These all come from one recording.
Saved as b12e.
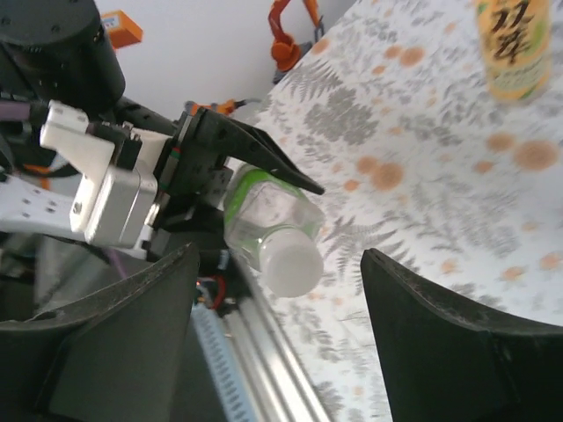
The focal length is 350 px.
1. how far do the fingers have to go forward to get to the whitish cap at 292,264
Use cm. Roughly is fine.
1
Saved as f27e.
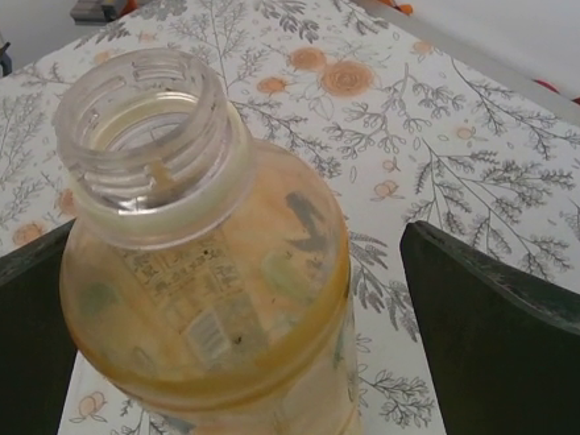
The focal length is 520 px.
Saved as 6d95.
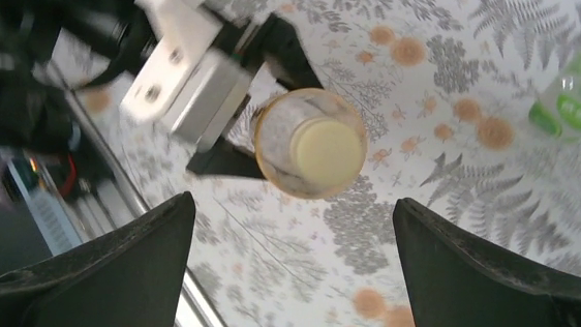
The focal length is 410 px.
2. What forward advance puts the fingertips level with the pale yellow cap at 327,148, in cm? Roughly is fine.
4
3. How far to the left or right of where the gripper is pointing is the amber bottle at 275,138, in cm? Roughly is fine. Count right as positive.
-1
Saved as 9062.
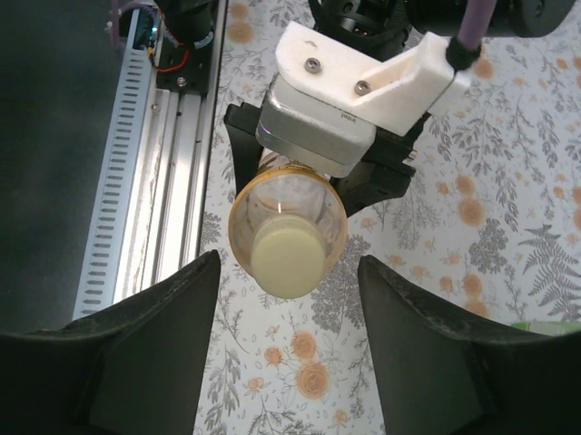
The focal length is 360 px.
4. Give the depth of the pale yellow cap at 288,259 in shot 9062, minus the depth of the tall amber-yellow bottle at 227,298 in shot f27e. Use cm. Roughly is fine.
5
